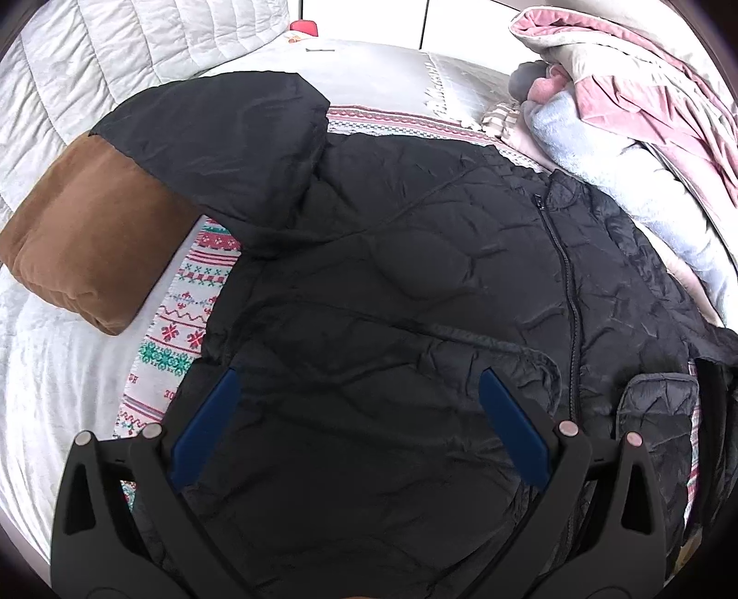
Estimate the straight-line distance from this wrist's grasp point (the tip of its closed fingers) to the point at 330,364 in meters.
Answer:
0.025

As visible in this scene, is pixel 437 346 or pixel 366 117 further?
pixel 366 117

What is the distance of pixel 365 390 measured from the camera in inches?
5.75

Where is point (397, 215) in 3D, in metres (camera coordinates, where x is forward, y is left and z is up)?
(0.240, -0.034, 0.068)

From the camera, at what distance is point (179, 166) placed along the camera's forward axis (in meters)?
0.184

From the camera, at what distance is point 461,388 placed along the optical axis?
152 millimetres

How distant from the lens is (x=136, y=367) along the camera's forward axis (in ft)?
0.542

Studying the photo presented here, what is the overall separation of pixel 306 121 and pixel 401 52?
0.964 metres

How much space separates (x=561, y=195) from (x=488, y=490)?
1.255 ft

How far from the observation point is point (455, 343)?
0.543ft

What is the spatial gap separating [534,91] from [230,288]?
53.4 centimetres

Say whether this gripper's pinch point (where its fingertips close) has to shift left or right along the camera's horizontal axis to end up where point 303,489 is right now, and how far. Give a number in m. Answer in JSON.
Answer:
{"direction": "left", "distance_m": 0.028}

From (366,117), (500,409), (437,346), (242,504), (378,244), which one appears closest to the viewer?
(500,409)

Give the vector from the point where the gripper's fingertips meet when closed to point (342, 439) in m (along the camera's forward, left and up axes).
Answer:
(0.003, 0.008, -0.041)

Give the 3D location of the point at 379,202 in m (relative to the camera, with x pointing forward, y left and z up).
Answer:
(0.248, -0.019, 0.082)

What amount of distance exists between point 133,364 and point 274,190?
18.2 centimetres

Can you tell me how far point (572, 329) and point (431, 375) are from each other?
0.475 feet

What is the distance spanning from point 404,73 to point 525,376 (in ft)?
2.561

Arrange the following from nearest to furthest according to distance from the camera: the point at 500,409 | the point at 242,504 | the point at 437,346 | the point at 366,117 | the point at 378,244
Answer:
the point at 500,409, the point at 242,504, the point at 437,346, the point at 378,244, the point at 366,117

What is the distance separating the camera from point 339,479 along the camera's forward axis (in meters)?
0.123

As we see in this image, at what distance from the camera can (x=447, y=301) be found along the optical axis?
18.8cm

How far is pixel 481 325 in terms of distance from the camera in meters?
0.181

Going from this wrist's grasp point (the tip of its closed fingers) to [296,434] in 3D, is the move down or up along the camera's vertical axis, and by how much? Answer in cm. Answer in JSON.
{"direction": "down", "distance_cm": 3.9}

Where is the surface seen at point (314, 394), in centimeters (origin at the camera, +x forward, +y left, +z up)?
(14.3, 2.3, -5.4)

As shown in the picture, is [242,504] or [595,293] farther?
[595,293]

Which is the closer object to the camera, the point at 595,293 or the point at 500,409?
the point at 500,409

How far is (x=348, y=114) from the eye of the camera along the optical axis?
402mm
